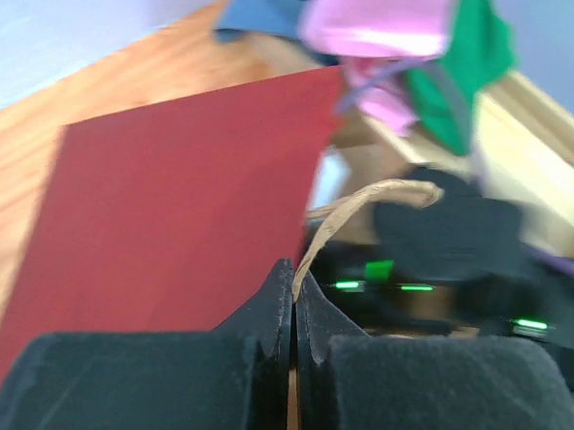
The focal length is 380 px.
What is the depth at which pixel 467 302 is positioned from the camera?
176 millimetres

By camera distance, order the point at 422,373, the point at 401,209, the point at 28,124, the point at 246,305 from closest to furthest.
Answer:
the point at 422,373
the point at 246,305
the point at 401,209
the point at 28,124

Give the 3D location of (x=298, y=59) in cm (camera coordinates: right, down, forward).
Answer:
(1.5, -19.6, 48.1)

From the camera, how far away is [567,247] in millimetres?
468

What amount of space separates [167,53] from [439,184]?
46.7cm

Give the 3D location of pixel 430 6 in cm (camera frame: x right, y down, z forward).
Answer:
(10.0, -14.5, 26.3)

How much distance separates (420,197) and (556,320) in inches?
4.02

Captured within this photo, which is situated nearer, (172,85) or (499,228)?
(499,228)

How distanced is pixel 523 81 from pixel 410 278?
19.41 inches

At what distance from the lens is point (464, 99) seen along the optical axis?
46.8 cm

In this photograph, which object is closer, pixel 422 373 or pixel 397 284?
pixel 422 373

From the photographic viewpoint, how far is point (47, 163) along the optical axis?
0.439 metres

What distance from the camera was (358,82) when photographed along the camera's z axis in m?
0.418

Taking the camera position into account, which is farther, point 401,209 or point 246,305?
point 401,209

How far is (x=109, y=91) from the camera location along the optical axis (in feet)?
1.595

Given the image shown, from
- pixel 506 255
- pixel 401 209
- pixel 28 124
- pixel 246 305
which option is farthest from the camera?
pixel 28 124

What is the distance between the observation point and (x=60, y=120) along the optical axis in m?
0.462

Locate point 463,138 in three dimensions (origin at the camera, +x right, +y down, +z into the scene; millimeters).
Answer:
(229, -99, 486)

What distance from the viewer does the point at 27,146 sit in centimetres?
44.5

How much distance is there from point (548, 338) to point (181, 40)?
53.9cm

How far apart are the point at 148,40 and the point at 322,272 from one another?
1.520 ft

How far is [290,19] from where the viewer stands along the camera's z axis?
483 mm

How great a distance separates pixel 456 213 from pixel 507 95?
47.0cm
